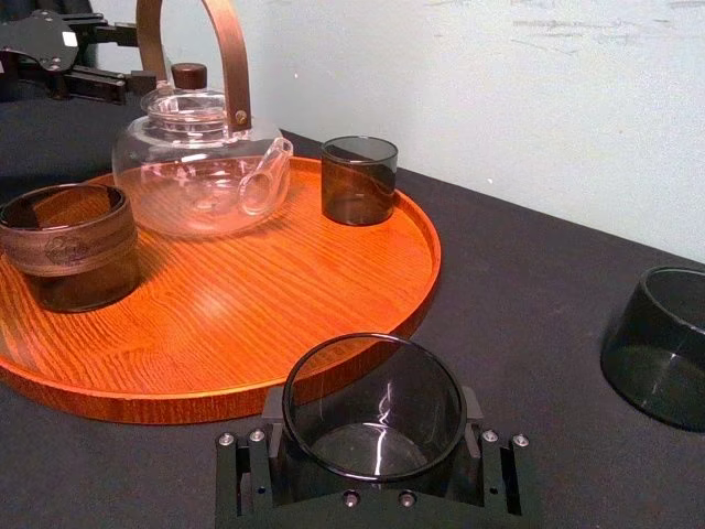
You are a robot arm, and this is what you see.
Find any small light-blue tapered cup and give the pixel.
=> I don't see the small light-blue tapered cup anywhere in the frame.
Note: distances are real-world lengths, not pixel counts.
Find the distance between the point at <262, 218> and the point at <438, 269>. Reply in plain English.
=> I get 5.8 in.
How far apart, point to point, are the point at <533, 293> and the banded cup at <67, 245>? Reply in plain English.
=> It comes to 11.8 in.
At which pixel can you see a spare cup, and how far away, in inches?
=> <659, 342>, 8.3 in
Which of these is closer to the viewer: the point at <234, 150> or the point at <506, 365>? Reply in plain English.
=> The point at <506, 365> is in front.
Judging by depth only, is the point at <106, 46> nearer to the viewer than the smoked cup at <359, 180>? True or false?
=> false
